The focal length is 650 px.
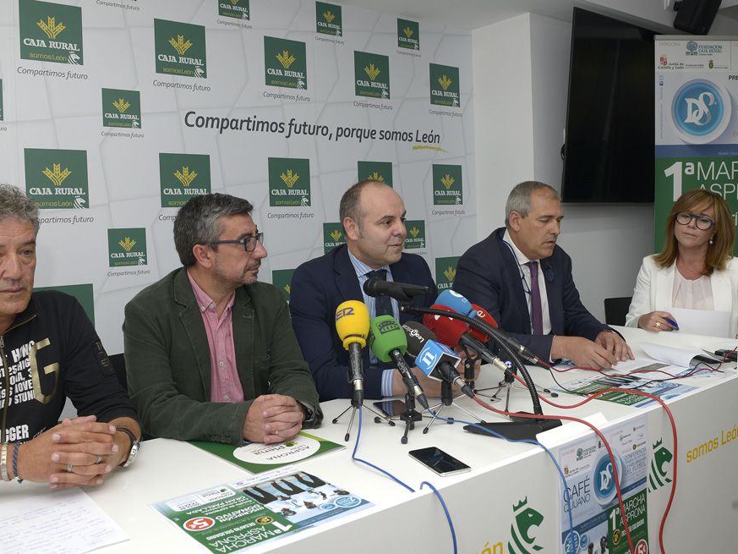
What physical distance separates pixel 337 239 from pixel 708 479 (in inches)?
99.9

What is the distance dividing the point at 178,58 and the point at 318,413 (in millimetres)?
2389

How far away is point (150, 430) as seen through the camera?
1682mm

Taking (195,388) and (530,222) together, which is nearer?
(195,388)

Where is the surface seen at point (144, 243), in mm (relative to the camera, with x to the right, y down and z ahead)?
(-1111, -167, 3268)

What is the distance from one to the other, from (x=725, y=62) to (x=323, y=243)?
3.04 meters

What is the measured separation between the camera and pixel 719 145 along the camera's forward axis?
4.43m

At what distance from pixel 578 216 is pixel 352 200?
8.70ft

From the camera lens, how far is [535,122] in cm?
424

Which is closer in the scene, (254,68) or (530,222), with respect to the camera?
(530,222)

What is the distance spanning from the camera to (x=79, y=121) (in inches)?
120

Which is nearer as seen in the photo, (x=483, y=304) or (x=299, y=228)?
(x=483, y=304)

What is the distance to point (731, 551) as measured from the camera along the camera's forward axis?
1974mm

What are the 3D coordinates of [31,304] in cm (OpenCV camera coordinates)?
(-83, 7, 164)

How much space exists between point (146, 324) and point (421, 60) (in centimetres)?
311

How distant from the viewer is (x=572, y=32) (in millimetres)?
4110

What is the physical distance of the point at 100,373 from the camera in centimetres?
172

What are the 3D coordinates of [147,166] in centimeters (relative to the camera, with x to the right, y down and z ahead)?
(-109, -55, 327)

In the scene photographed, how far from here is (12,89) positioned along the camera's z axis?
2880 millimetres

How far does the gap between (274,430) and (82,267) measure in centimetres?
198

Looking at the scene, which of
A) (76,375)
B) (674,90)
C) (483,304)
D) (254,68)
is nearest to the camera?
(76,375)

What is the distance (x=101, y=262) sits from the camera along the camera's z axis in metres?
3.14

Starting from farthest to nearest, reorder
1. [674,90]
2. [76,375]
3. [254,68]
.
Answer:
1. [674,90]
2. [254,68]
3. [76,375]
